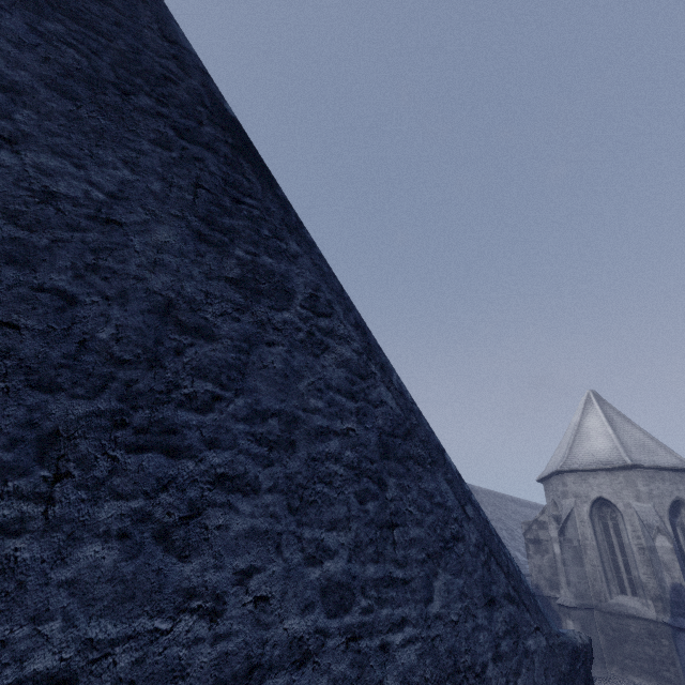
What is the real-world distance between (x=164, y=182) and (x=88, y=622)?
232 centimetres

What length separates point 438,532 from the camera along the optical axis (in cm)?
254

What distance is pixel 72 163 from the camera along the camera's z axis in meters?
1.92

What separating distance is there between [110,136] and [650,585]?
1991cm

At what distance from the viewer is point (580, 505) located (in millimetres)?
15305

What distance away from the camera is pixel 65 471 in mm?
1452

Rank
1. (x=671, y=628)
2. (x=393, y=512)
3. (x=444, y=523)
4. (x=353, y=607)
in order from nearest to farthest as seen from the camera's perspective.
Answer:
(x=353, y=607) → (x=393, y=512) → (x=444, y=523) → (x=671, y=628)

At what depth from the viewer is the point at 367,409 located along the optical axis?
256 cm

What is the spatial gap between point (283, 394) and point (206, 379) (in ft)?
1.58

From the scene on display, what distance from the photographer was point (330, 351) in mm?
2545

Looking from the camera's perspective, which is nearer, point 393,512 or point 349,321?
point 393,512

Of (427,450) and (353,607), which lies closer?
(353,607)

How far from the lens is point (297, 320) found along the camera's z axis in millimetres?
2465

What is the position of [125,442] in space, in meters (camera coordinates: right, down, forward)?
(-1.02, 0.47, 1.61)

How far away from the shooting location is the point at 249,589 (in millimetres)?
1697

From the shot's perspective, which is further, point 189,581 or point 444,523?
point 444,523

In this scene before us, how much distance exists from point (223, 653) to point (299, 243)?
2.52 m

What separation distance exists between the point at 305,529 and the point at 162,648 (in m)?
0.79

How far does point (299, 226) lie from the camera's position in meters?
2.91

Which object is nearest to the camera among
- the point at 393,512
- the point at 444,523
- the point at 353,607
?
the point at 353,607

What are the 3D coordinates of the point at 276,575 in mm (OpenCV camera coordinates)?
(-344, 1217, 1791)

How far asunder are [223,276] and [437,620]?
2.67 m

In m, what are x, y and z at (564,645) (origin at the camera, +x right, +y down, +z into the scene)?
(1.86, 2.53, 2.86)
